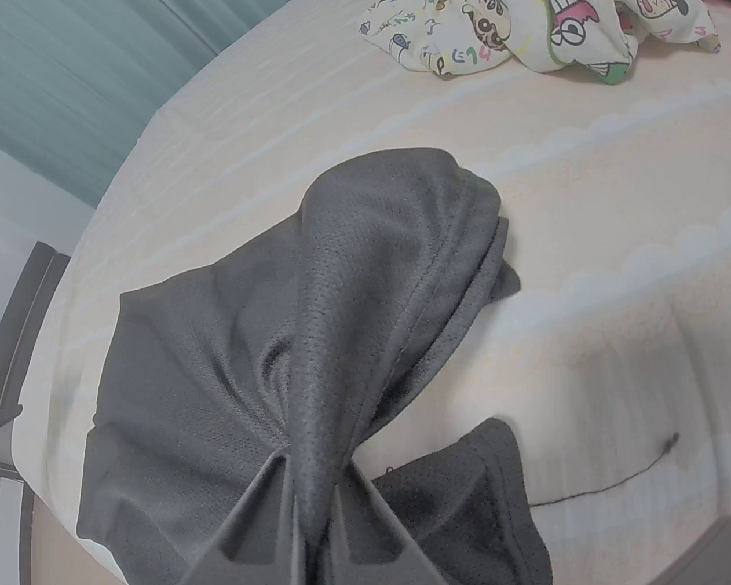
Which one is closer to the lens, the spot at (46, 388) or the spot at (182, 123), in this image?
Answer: The spot at (46, 388).
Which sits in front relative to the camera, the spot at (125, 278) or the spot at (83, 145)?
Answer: The spot at (125, 278).
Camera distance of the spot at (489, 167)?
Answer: 5.9 in.
